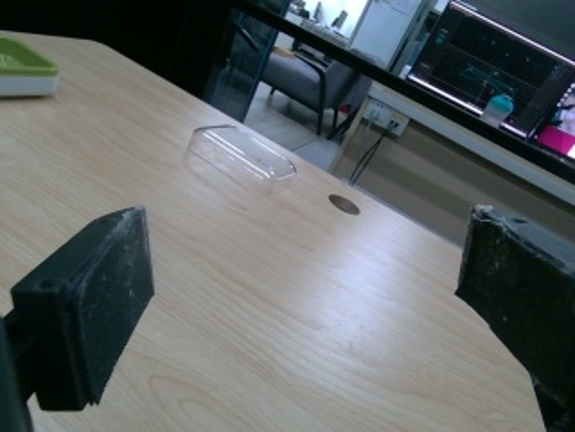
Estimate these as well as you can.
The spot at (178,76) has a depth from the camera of 56.9 in.
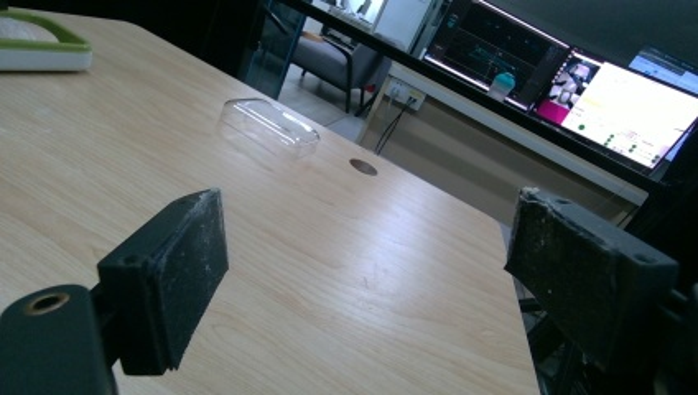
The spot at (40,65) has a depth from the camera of 15.7 in.
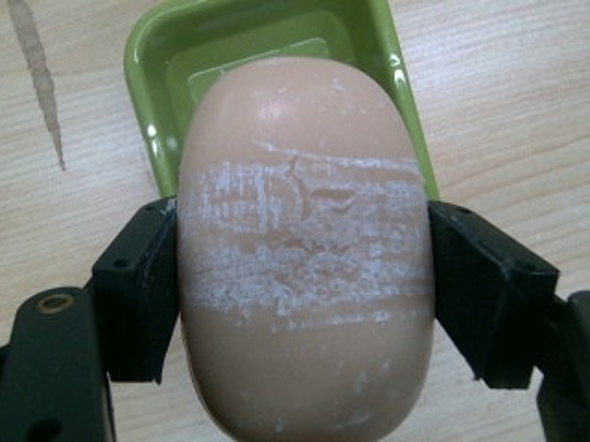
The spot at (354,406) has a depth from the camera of 3.0 in.
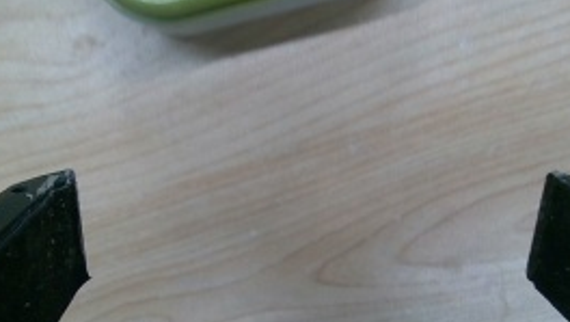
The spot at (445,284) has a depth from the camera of 6.2 in.
